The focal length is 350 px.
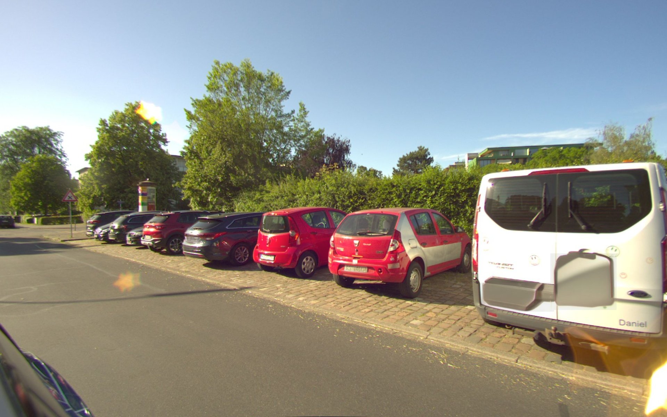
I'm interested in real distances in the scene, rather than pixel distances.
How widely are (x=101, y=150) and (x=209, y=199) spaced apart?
37.5m

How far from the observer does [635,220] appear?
2.98 m

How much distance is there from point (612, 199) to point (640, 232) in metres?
0.38

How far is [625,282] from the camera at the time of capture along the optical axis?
3.05 m

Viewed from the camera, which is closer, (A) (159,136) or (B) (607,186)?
(B) (607,186)

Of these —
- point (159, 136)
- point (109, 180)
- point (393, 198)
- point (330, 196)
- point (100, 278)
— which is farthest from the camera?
point (159, 136)

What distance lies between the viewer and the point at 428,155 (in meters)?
65.4

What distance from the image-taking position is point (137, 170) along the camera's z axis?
50.5 metres

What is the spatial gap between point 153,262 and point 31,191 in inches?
2362

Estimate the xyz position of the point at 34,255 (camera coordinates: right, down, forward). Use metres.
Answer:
(-11.86, 1.89, 13.98)

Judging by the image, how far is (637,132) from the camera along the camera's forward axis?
52.0m

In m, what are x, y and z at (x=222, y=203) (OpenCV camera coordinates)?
(-6.86, -0.24, 22.54)

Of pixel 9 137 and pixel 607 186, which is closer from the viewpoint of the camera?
pixel 607 186

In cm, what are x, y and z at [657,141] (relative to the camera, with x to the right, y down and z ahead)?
(4714, -909, 4970)

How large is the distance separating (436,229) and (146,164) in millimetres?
51955

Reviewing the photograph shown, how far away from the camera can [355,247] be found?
19.9 feet

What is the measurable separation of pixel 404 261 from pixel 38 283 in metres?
8.25

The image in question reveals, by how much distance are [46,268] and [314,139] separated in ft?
51.3

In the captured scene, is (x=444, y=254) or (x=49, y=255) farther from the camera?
(x=49, y=255)

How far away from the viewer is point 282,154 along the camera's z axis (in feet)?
67.7

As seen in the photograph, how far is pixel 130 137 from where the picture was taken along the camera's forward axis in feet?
165

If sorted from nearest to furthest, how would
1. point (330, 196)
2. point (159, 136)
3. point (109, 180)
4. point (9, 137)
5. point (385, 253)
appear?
point (385, 253), point (330, 196), point (109, 180), point (159, 136), point (9, 137)

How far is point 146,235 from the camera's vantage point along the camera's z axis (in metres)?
12.3
